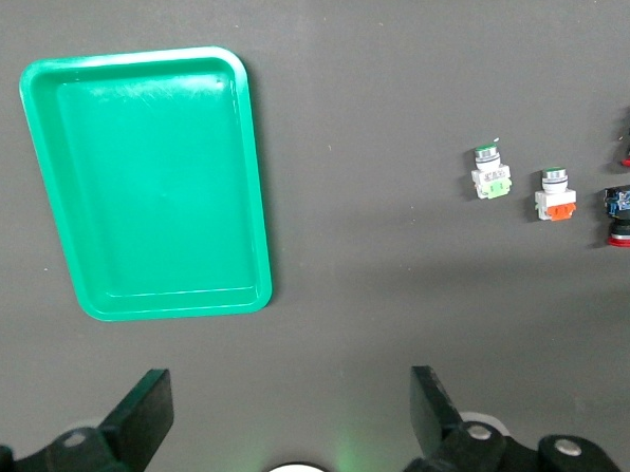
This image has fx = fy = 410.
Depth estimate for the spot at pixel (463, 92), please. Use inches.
19.3 in

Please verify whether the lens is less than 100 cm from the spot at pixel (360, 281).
yes

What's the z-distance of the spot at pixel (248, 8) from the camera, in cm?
46.8 cm

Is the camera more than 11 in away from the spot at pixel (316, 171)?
yes

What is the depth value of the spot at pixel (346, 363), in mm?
605 mm

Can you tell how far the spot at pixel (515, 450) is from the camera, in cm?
10.3 cm

